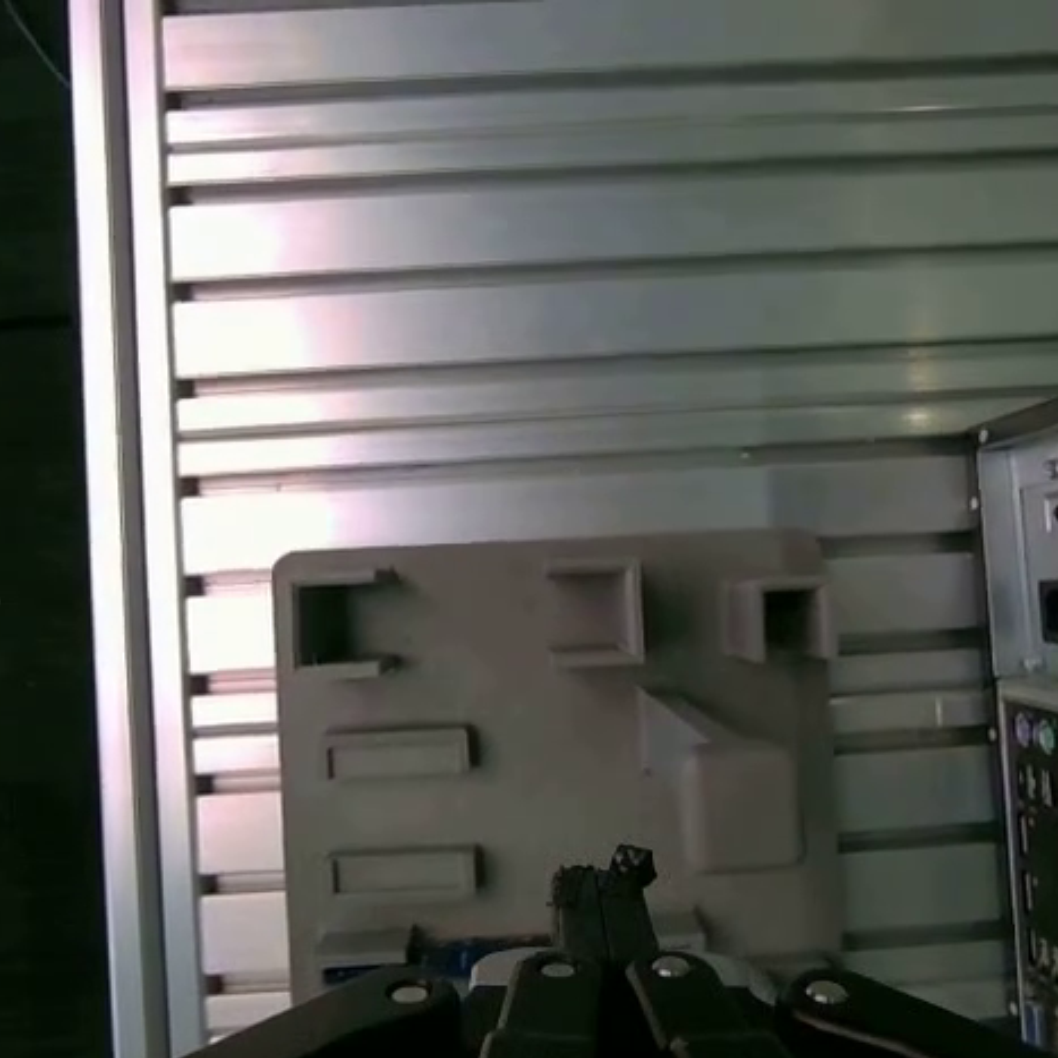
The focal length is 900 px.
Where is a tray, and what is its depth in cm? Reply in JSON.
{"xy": [544, 748], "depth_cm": 35.3}
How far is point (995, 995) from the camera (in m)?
0.36
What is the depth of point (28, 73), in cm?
122.3
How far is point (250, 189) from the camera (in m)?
0.37
